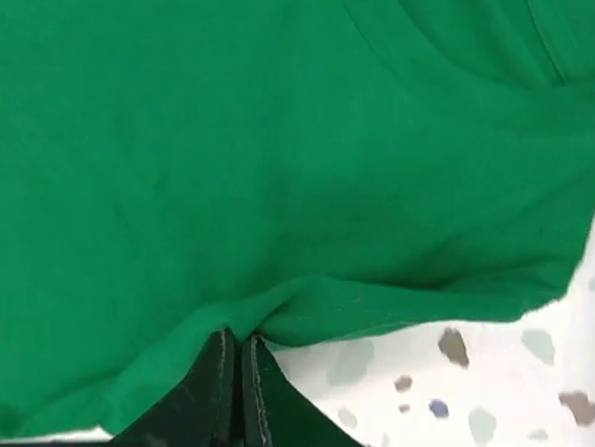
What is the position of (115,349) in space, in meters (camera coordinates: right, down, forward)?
(-0.090, 0.062, 0.274)

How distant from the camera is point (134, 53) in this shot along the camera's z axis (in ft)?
0.83

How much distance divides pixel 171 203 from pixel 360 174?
0.09 meters

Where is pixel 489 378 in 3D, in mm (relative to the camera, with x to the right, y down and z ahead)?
(87, 71, 266)

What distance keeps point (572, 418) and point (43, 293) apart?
25.6 centimetres

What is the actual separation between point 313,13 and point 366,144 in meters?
0.06

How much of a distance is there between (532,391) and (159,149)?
20.1 centimetres

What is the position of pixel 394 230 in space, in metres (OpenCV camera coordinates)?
(0.041, 0.003, 0.254)

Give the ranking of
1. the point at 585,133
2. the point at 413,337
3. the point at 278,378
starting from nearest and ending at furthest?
1. the point at 278,378
2. the point at 585,133
3. the point at 413,337

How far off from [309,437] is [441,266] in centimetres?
18.5

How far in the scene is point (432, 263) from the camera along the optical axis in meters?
0.25

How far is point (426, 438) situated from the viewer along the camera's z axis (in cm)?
27.2

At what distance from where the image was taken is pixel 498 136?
24.6cm

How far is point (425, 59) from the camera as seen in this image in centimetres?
24.7

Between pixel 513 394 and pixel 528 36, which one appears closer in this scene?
pixel 528 36

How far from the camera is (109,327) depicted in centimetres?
27.3

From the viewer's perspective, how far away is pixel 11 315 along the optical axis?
0.897ft

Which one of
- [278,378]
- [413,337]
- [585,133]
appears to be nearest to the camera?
[278,378]

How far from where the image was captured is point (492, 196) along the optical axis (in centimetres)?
24.7

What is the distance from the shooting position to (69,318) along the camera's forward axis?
0.27 meters

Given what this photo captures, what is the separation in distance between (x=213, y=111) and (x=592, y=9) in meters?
0.15

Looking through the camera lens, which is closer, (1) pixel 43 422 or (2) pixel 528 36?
(2) pixel 528 36

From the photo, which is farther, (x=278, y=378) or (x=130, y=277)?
(x=130, y=277)
